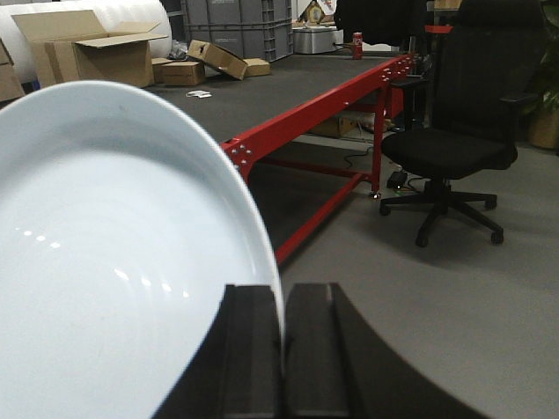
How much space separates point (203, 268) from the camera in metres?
0.160

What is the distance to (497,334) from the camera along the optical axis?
5.117ft

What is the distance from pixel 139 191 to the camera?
0.172m

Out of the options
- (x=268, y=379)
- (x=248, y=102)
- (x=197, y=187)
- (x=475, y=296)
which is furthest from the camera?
(x=475, y=296)

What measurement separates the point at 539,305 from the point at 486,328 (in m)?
0.264

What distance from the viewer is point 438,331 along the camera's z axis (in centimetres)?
159.5

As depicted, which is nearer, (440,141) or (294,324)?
(294,324)

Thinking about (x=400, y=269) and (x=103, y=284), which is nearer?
(x=103, y=284)

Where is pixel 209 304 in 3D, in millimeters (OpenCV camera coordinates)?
(-25, 34, 158)

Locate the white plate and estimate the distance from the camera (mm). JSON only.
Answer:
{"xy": [112, 262], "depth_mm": 169}

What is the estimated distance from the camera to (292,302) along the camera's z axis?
0.105m

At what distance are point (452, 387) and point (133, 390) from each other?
1.432 m

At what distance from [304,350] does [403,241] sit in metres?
2.123

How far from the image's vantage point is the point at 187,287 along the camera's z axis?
0.161m

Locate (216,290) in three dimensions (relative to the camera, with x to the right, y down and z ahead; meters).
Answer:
(-0.023, 0.029, 0.157)

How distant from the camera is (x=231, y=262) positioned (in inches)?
6.17

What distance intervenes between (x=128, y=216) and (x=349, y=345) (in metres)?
0.115

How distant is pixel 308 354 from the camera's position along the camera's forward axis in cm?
8.9
